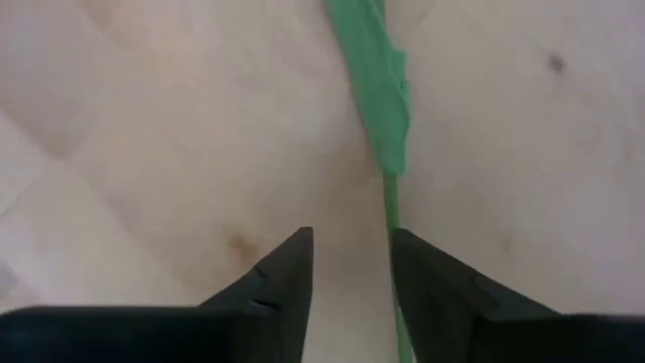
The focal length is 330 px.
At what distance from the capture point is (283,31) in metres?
0.128

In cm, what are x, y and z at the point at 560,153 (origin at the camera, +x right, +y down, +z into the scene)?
(9.6, -1.2, 13.0)

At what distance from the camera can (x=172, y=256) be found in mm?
137

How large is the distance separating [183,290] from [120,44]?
0.340 ft

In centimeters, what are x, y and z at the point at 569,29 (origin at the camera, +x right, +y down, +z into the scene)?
(9.7, -6.1, 12.7)

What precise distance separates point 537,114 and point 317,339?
12.9cm

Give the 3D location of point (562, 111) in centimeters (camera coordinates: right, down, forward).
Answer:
(9.6, -2.9, 12.9)

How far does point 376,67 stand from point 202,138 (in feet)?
0.245

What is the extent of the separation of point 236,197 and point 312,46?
6.8cm

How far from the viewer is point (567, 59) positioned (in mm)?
128

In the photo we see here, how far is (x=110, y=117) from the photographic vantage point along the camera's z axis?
132 mm

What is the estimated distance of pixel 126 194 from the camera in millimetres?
135

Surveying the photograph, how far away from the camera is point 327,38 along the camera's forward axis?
0.422 ft

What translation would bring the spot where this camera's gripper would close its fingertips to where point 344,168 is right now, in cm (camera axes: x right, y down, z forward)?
(-0.2, -2.5, 2.4)

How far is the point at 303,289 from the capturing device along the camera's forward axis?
0.264 feet

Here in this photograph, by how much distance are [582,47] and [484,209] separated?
7.4 cm

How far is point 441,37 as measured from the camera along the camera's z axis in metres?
0.128

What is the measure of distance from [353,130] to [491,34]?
2.61 inches

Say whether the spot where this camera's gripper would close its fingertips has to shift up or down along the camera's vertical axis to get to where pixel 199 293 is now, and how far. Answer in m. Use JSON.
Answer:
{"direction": "down", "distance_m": 0.028}

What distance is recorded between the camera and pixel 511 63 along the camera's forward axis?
12.8cm

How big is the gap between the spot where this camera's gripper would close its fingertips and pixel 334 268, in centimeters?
3.2

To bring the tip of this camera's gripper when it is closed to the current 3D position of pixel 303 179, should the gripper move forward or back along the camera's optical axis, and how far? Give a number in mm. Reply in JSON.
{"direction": "forward", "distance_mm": 24}
